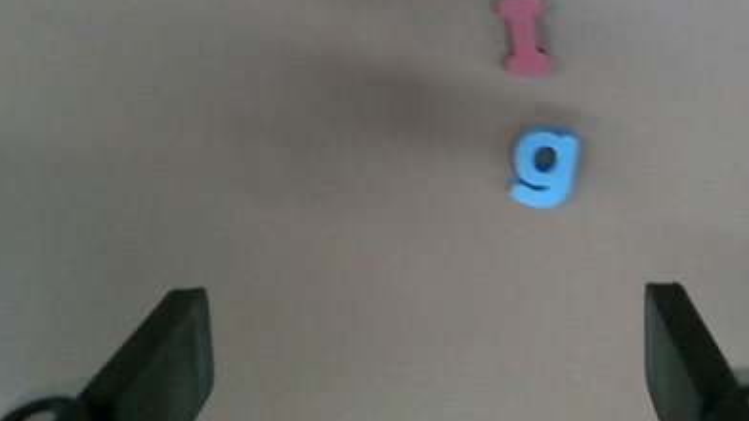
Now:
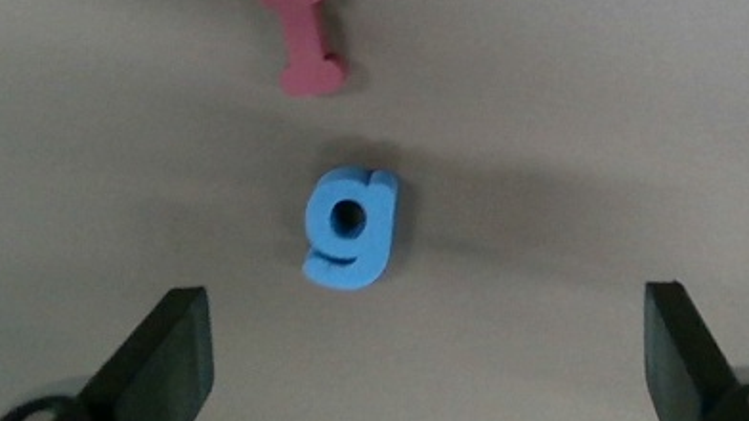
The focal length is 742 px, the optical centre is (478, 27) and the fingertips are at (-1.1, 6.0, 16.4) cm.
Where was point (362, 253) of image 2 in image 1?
[552, 184]
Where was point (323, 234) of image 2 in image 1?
[527, 168]
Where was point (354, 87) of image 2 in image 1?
[555, 73]
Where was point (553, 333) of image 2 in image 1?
[681, 250]
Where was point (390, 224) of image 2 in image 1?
[573, 167]
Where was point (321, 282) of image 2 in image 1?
[522, 201]
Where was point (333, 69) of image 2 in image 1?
[542, 60]
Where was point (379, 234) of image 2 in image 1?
[565, 172]
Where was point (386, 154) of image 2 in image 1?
[573, 118]
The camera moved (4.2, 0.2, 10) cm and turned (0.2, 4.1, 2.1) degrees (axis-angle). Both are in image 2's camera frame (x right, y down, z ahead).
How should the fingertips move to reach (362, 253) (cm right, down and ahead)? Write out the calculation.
In image 1: (552, 184)
Lens distortion: small
With the camera's turn undone = (552, 184) rotated by (-0.2, -4.1, -2.1) degrees = (504, 184)
Disparity in x = 504 - 362 = 142 px
Pixels from centre = 504 - 478 = 26 px
Depth = (focal length · move right - pixels from centre · move ahead) / disparity = (742 · 4.2 - 26 · 10) / 142 = (3116.4 - 260) / 142 = 2856.4 / 142 = 20.1 cm
Right of the camera = (x - centre x) · depth / focal length = (362 - 478) · 20.1 / 742 = -3.1 cm
Down from the camera = (y - centre y) · depth / focal length = (253 - 27) · 20.1 / 742 = 6.1 cm
Offset = (right, down, depth) - fingertips = (-3.1, 6.1, 20.1) - (-1.1, 6.0, 16.4) = (-2.0, 0.1, 3.7) cm
If I closed now, would that point be between the fingertips? no
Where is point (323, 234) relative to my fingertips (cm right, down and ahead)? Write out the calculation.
In image 1: (527, 168)
Lens distortion: small
With the camera's turn undone = (527, 168) rotated by (-0.2, -4.1, -2.1) degrees = (479, 169)
Disparity in x = 479 - 323 = 156 px
Pixels from centre = 479 - 478 = 1 px
Depth = (focal length · move right - pixels from centre · move ahead) / disparity = (742 · 4.2 - 1 · 10) / 156 = (3116.4 - 10) / 156 = 3106.4 / 156 = 19.9 cm
Right of the camera = (x - centre x) · depth / focal length = (323 - 478) · 19.9 / 742 = -4.2 cm
Down from the camera = (y - centre y) · depth / focal length = (234 - 27) · 19.9 / 742 = 5.6 cm
Offset = (right, down, depth) - fingertips = (-4.2, 5.6, 19.9) - (-1.1, 6.0, 16.4) = (-3.1, -0.4, 3.5) cm
If I closed now, would that point be between the fingertips? no
